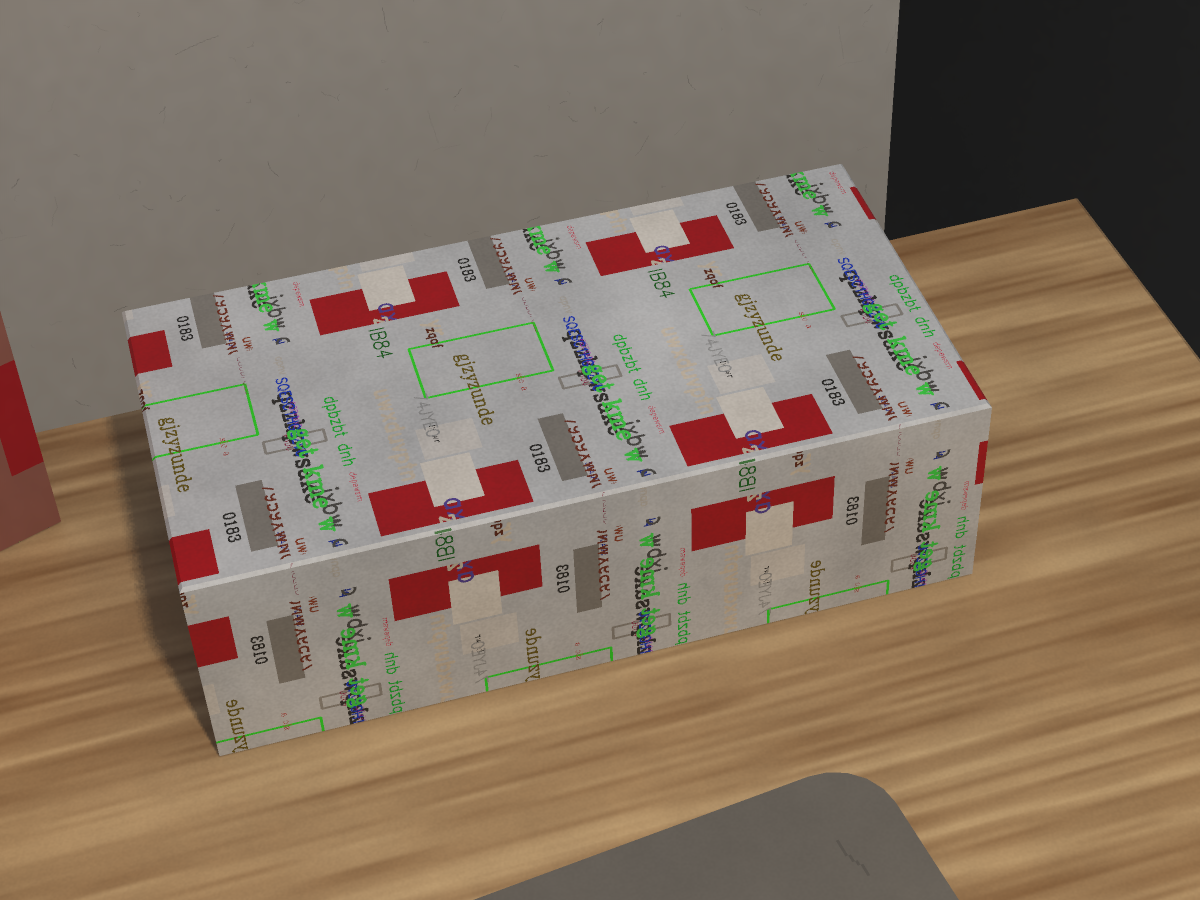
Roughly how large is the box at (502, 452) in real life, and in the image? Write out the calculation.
Real size ~ 18.2 cm
Edges: (168, 534), (952, 344)
Size in pixels = sqrt((952 - 168)**2 + (534 - 344)**2) = 807 px
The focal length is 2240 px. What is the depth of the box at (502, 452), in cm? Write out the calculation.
Distance = focal length * real size / size in pixels = 2240 * 18.2 / 807 = 50.5 cm
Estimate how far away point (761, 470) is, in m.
0.493
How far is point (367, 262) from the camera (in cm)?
54.3
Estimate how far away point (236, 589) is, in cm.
47.2
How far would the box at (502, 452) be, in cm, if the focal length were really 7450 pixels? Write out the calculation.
Distance = focal length * real size / size in pixels = 7450 * 18.2 / 807 = 168.0 cm
